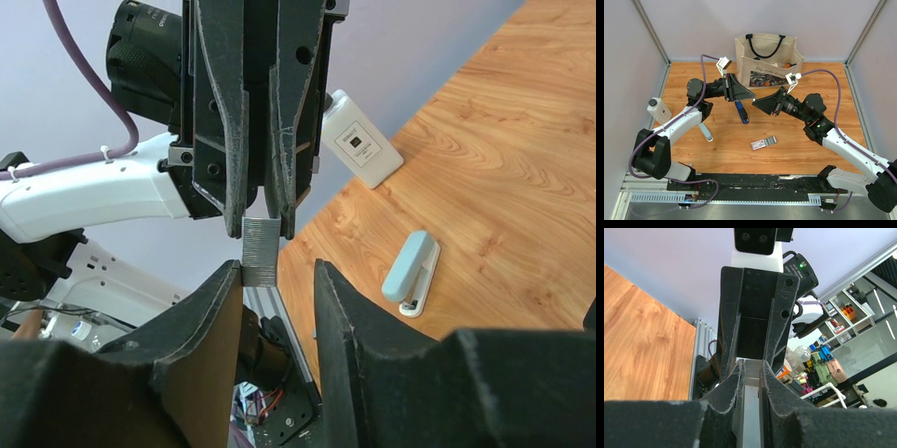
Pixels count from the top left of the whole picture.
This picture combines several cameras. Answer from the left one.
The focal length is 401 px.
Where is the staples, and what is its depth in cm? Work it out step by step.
Pixel: (260, 257)
Endpoints: (242, 251), (278, 253)
Size in the image = √((278 − 242)² + (253 − 251)²) = 36 px
True size ≈ 1.2 cm
Distance = focal length × true size ÷ size in the image = 401 × 1.2 ÷ 36 = 13.4 cm
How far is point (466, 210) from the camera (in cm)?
52.3
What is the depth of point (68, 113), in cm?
64.9
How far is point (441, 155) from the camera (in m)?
0.618
